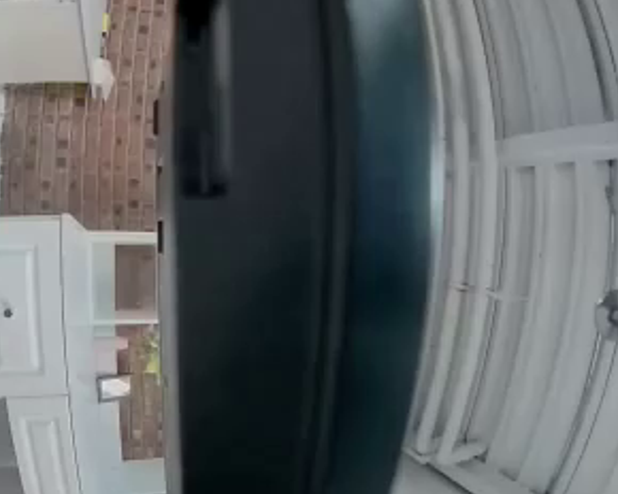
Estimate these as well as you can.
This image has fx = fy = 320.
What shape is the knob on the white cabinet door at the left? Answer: Small and round
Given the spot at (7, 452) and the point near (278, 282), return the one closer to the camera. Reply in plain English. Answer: The point near (278, 282) is closer.
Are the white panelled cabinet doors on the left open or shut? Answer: The white panelled cabinet doors on the left are shut.
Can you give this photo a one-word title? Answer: Sideways
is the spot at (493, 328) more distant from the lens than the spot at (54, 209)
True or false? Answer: true
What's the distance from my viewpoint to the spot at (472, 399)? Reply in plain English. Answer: 1.92 m.
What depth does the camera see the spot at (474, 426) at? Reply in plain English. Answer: It's roughly 1.87 m from the lens.
